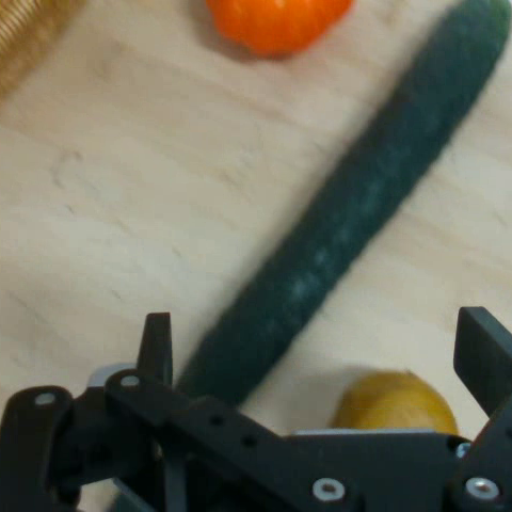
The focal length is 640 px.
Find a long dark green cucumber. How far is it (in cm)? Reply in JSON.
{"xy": [365, 204], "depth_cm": 30.1}
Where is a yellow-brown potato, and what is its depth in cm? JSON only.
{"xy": [395, 402], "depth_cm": 25.9}
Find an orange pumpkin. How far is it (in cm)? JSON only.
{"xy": [275, 21], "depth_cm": 32.3}
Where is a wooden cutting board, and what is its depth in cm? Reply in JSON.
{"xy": [77, 246], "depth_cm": 32.6}
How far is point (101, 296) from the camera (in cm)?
31.9
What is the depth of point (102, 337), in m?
0.314
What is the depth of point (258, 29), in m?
0.327
